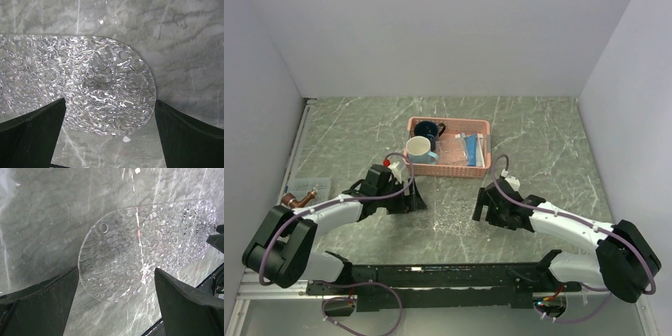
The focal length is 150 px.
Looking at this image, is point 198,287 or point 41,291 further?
point 198,287

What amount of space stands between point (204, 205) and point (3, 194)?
0.28m

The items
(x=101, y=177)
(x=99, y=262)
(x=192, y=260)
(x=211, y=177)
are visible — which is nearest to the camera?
(x=101, y=177)

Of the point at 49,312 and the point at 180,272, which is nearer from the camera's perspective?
the point at 49,312

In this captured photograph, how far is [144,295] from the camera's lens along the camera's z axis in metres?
0.23

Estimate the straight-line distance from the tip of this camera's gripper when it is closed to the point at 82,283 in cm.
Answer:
4.0

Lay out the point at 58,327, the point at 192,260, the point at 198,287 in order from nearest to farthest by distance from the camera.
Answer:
the point at 58,327 → the point at 192,260 → the point at 198,287

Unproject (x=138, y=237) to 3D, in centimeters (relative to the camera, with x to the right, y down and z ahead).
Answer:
(3.3, -1.8, 18.9)

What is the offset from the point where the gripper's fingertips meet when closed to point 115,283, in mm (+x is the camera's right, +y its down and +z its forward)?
(1, 21, 41)

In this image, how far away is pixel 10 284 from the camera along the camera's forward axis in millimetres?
127

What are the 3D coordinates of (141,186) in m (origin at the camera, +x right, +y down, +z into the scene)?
(0.033, -0.074, 0.170)

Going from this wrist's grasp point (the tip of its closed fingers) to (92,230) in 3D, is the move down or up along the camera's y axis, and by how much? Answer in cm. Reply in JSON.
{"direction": "up", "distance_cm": 3.9}

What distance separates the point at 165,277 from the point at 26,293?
9.0cm

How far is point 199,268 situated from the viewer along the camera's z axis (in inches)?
12.54

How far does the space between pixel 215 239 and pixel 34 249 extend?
0.810 ft

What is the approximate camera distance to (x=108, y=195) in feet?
0.50

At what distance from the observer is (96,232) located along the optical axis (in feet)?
0.51

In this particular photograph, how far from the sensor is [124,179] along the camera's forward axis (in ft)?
0.51

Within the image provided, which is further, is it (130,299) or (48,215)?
(130,299)

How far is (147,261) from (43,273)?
0.13 meters

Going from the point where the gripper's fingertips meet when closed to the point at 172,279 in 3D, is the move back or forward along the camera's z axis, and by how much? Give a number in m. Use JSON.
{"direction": "back", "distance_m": 0.043}

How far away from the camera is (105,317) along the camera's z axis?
0.651ft

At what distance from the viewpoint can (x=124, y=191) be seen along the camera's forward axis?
159 millimetres

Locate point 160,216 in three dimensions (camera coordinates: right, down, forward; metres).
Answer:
(0.066, -0.049, 0.201)

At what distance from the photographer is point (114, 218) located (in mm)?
162

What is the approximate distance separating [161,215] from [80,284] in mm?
137

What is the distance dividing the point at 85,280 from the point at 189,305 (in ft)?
0.38
